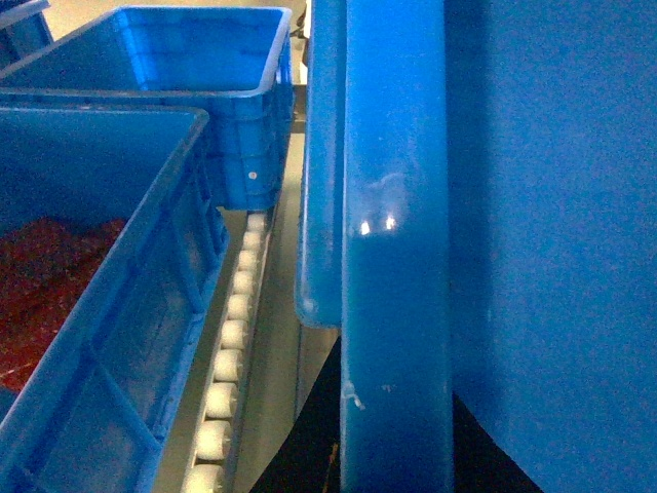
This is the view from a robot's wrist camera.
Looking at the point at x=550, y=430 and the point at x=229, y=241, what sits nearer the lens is the point at x=550, y=430.
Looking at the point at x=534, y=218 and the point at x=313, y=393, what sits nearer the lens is the point at x=313, y=393.
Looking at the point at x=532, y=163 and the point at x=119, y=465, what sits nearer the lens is the point at x=532, y=163.
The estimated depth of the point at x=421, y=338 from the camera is 64 millimeters.
